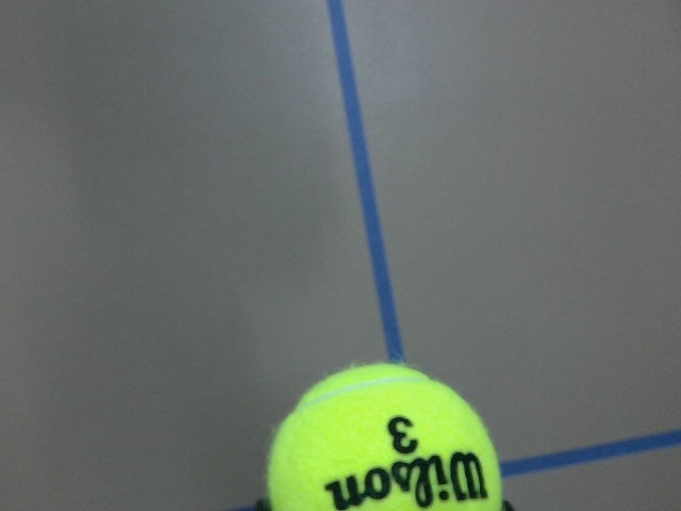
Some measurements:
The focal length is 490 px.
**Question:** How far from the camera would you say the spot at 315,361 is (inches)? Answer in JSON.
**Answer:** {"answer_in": 12.3}

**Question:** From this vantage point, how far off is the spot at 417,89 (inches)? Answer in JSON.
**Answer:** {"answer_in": 12.8}

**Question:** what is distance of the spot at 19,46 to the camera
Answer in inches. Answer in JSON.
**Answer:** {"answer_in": 12.5}

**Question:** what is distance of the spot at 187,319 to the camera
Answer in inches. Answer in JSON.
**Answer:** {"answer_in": 12.2}

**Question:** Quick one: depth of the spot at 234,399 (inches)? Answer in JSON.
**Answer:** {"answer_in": 12.2}

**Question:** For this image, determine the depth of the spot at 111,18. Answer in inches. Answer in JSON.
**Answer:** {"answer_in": 12.6}

